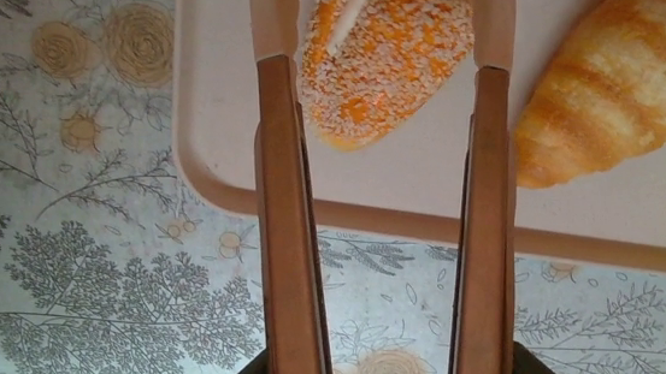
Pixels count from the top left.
Question: In the camera view, which side of the ridged golden roll at (632, 75), left or right, faces away from the gripper?
Answer: Right

Question: To correct an aim that landed on the ridged golden roll at (632, 75) when the sesame-topped roll at (385, 25) was the target, which way in the image should it move, right or left?
Answer: Left

